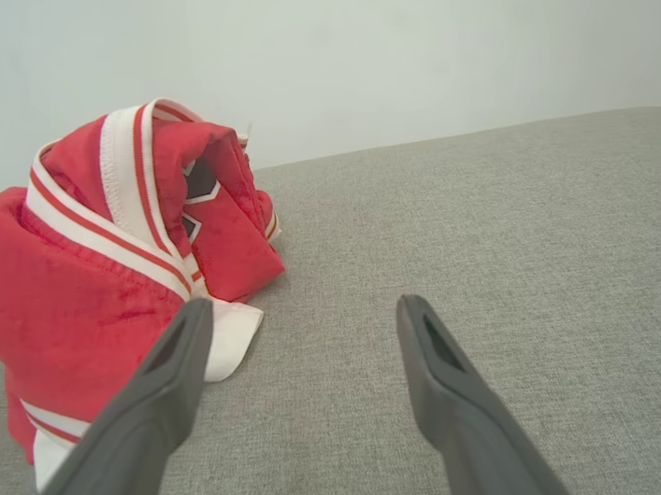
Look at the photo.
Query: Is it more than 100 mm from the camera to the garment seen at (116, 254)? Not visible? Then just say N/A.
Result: Yep.
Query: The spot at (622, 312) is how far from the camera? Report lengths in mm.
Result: It's about 216 mm away.
